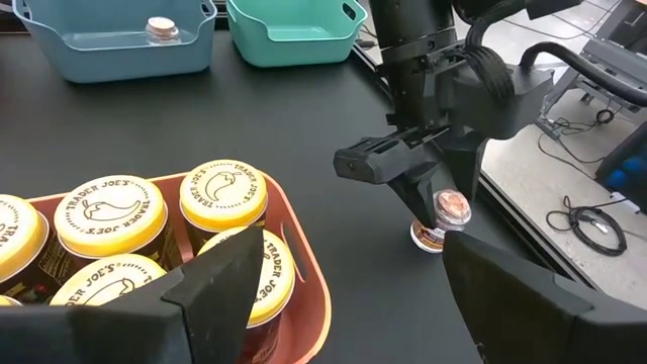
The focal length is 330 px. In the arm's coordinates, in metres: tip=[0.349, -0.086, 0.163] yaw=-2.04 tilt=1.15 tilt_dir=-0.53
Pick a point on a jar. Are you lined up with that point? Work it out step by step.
Jar: pixel (447, 214)
Going straight down, the gripper lands at: (323, 336)
Offset right in the image ≈ 0.114 m
Offset up in the image ≈ 0.120 m
Image right, in the arm's axes = (cos(yaw), sin(yaw)) = (cos(-2.04), sin(-2.04)) = (-0.452, -0.892)
Image up, in the arm's axes = (-sin(yaw), cos(yaw)) = (0.892, -0.452)
Move = offset right × image right + offset up × image up = 0.114 × (-0.452, -0.892) + 0.120 × (0.892, -0.452) = (0.056, -0.156) m
Goal = tip + move = (0.349, -0.086) + (0.056, -0.156) = (0.405, -0.242) m
Distance to move = √(0.056² + (-0.156)²) = 0.166 m
Lined up (within 0.02 m)? 0.166 ≥ 0.02, so no
